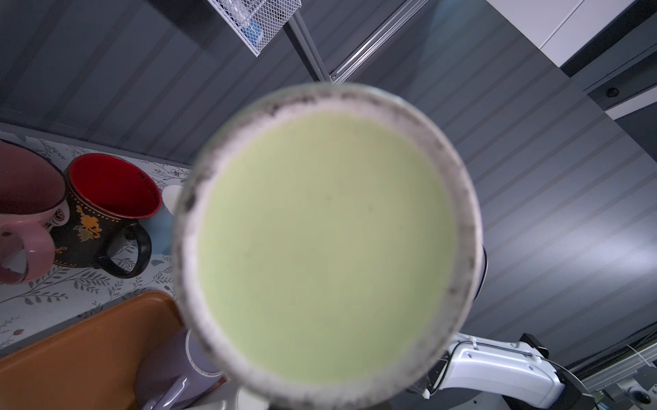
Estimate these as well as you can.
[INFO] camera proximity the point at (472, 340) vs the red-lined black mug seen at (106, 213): the red-lined black mug seen at (106, 213)
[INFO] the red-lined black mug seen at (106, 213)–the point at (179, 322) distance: 20 centimeters
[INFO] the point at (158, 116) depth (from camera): 51 centimeters
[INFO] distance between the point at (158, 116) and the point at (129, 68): 11 centimeters
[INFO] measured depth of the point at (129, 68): 41 centimeters
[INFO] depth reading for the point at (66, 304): 28 centimeters
